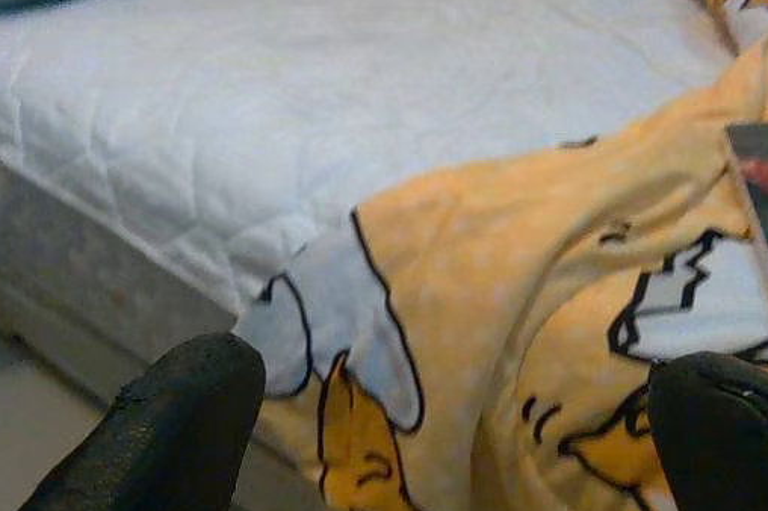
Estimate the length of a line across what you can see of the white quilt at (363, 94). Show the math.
True span ≈ 83.1 cm
Opposite edges: (40, 185), (691, 2)
Span in the image = √((691 − 40)² + (185 − 2)²) = 676 px
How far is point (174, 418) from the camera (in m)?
0.072
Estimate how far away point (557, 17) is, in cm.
79.3
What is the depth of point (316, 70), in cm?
69.5
